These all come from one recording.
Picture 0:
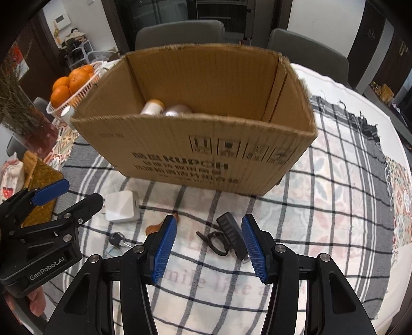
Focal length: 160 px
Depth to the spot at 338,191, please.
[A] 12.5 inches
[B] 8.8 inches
B
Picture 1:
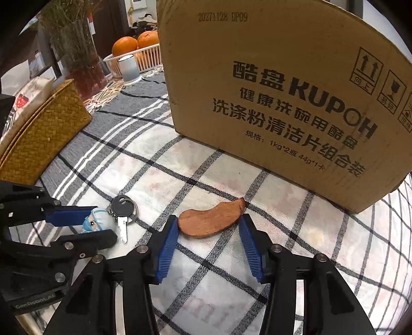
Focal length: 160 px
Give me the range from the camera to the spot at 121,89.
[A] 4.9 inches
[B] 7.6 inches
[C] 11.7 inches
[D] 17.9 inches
C
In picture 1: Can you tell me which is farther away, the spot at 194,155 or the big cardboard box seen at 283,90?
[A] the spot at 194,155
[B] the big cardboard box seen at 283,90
A
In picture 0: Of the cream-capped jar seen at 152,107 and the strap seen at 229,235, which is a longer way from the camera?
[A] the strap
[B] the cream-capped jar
B
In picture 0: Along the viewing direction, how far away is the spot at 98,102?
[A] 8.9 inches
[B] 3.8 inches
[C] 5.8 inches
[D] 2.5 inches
C
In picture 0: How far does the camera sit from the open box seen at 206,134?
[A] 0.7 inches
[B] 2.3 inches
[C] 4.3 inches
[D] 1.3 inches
C
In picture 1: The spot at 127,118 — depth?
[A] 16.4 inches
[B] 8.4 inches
B
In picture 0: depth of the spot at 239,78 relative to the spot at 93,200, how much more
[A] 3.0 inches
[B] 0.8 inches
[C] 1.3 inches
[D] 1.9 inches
A
